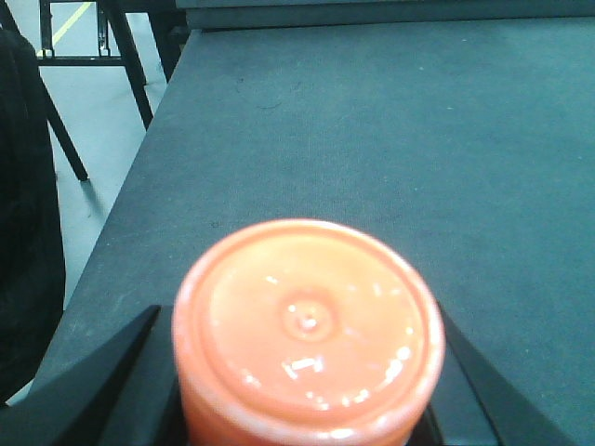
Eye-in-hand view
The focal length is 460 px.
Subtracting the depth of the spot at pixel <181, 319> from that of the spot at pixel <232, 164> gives 50.9cm.
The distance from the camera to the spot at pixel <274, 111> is 66.9cm.
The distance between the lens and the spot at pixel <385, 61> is 74.7cm.
